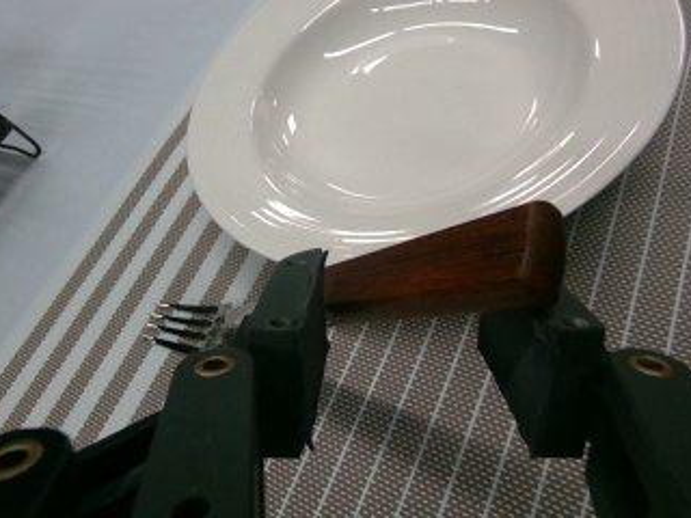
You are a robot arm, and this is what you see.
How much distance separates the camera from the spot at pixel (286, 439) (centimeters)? 8.1 cm
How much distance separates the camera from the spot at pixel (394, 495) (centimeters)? 15.6 cm
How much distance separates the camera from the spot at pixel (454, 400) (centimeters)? 16.3 cm
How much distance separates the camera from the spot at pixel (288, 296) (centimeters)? 8.7 cm
